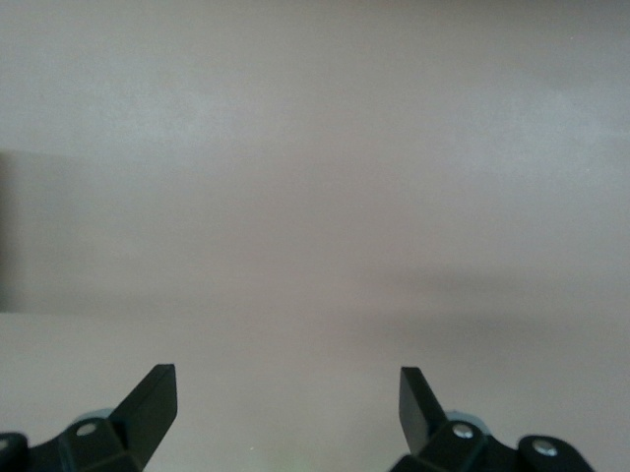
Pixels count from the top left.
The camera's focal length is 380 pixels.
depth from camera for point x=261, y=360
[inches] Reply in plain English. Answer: Somewhere near 24.4 in.
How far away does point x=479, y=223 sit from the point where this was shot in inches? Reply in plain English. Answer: About 23.2 in from the camera.
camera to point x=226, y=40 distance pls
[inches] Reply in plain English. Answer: 21.6 in.
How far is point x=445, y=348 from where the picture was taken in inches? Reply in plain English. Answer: Roughly 24.4 in.
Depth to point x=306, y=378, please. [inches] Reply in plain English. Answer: It's about 24.7 in away.
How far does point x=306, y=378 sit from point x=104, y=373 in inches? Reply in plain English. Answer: roughly 13.1 in
